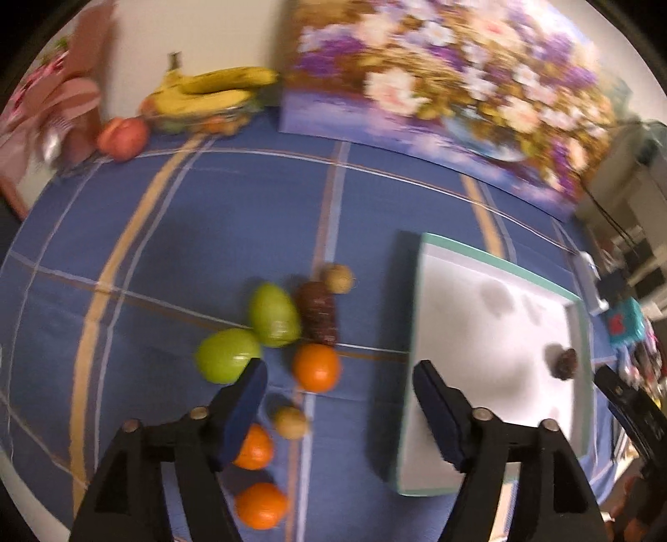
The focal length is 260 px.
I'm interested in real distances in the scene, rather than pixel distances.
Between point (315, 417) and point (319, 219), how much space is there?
0.186m

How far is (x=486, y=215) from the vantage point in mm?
305

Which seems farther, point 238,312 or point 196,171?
point 196,171

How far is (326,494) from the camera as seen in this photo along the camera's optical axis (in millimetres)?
152

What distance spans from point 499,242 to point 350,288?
21.7 centimetres

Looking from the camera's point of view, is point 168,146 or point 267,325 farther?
point 168,146

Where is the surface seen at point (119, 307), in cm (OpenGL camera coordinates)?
(-21.0, -1.4, -18.1)

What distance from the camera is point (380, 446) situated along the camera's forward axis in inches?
6.90

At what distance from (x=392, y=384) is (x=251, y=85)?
40.9 cm

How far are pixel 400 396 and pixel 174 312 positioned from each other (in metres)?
0.206

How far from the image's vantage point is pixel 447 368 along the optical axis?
0.208m

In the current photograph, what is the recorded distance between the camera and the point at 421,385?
9.5 cm

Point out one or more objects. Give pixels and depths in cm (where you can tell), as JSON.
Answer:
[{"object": "white tray", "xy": [421, 417]}, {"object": "red fruit", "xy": [123, 138]}, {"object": "blue checked cloth", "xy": [167, 234], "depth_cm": 22.1}]

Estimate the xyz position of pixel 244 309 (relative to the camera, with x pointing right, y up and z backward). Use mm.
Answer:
(-77, -14, -204)

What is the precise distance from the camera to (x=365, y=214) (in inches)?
10.47

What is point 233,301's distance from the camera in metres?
0.205

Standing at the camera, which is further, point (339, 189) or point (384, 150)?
point (384, 150)

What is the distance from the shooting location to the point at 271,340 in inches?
6.87
